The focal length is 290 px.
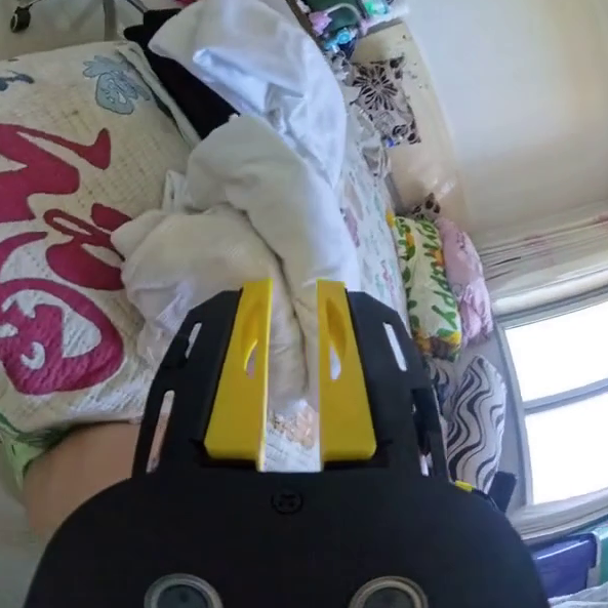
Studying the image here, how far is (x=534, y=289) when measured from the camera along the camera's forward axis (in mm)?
2029

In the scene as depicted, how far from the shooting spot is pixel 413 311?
1804 millimetres

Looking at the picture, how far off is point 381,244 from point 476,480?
1.31m

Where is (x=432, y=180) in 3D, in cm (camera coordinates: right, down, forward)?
(120.4, -111.9, 237.7)

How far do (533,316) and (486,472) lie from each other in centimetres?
164.5

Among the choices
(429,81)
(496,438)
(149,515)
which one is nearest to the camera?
(149,515)

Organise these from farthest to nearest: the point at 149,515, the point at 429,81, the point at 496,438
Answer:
the point at 429,81 > the point at 496,438 > the point at 149,515

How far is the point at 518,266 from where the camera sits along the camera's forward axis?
7.149 ft

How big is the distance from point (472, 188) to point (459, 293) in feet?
4.32

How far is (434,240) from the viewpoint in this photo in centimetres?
211.5

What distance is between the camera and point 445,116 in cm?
197.2

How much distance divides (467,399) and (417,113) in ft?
7.11

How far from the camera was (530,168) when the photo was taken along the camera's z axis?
2083mm

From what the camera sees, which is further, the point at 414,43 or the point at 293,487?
the point at 414,43

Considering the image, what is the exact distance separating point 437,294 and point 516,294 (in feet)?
3.30

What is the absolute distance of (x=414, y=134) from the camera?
1958mm

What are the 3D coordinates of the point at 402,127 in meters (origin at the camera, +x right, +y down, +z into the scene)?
(0.765, -1.325, 1.870)

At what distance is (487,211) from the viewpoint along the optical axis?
100.00 inches

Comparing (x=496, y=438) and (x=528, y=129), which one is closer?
(x=496, y=438)

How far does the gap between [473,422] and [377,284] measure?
95.7cm

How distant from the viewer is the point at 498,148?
2.05 m

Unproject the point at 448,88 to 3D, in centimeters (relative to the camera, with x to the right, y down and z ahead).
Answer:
(122.1, -174.0, 178.8)

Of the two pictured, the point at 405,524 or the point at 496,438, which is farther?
the point at 496,438
